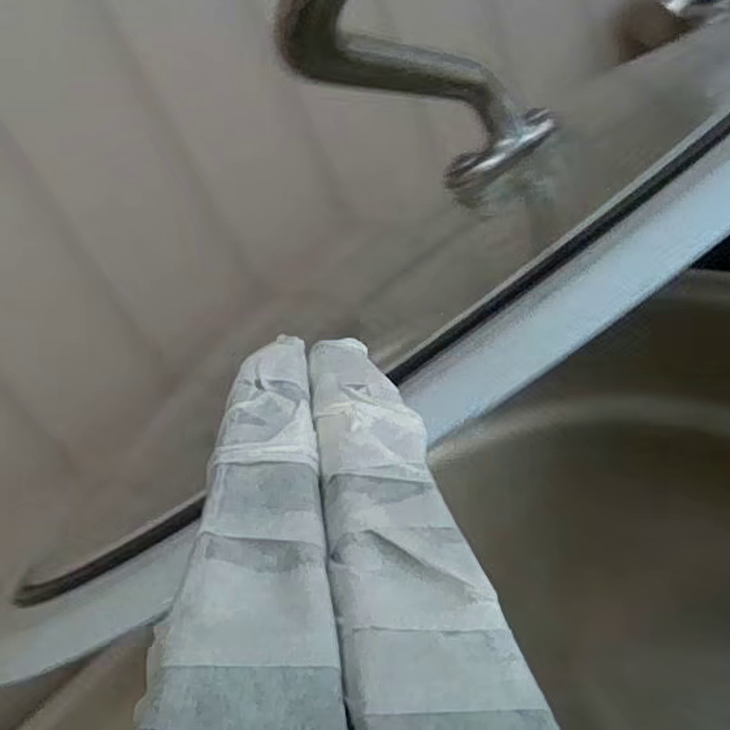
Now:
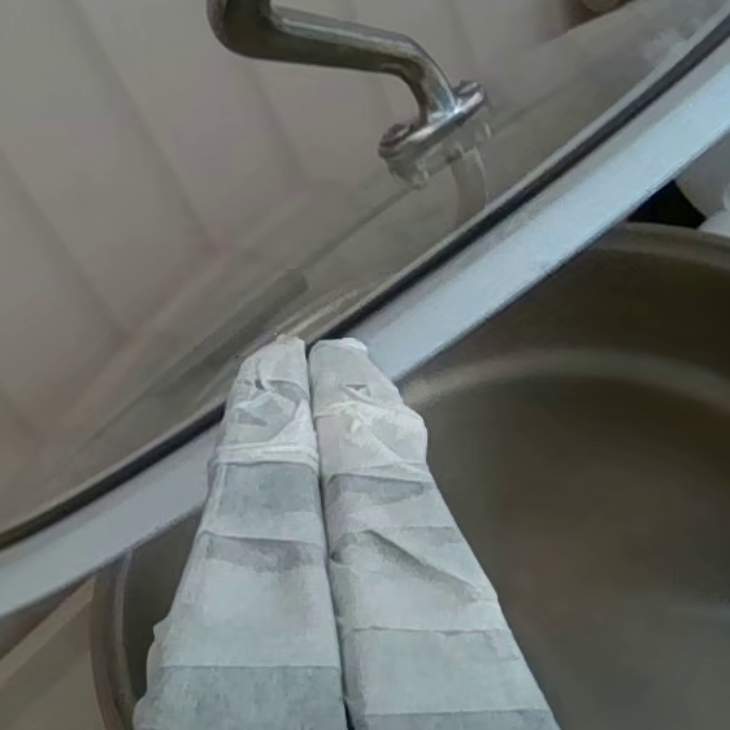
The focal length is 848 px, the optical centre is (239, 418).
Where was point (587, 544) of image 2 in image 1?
[652, 599]
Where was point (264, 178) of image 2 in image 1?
[312, 216]
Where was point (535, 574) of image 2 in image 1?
[597, 629]
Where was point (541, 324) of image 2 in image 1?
[600, 369]
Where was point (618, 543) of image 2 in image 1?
[685, 599]
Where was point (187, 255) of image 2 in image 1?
[234, 294]
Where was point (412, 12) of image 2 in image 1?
[462, 48]
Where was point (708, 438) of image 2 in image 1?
out of view
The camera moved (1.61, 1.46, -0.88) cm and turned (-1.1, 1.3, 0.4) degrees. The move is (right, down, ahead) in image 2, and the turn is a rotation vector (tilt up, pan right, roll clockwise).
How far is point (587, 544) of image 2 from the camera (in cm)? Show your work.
In image 1: (652, 599)
Lens distortion: small
Corrected for the turn = (652, 599) rotated by (1.1, -1.3, -0.4) degrees = (628, 577)
Disparity in x = 628 - 587 = 41 px
Pixels from centre = 628 - 239 = 389 px
Depth = (focal length · move right - pixels from centre · move ahead) / disparity = (848 · 1.61 - 389 · (-0.88)) / 41 = (1365.28 - (-342.32)) / 41 = 1707.6 / 41 = 41.6 cm
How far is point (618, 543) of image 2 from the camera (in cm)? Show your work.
In image 1: (685, 599)
Lens distortion: small
Corrected for the turn = (685, 599) rotated by (1.1, -1.3, -0.4) degrees = (660, 577)
Disparity in x = 660 - 618 = 42 px
Pixels from centre = 660 - 239 = 421 px
Depth = (focal length · move right - pixels from centre · move ahead) / disparity = (848 · 1.61 - 421 · (-0.88)) / 42 = (1365.28 - (-370.48)) / 42 = 1735.76 / 42 = 41.3 cm
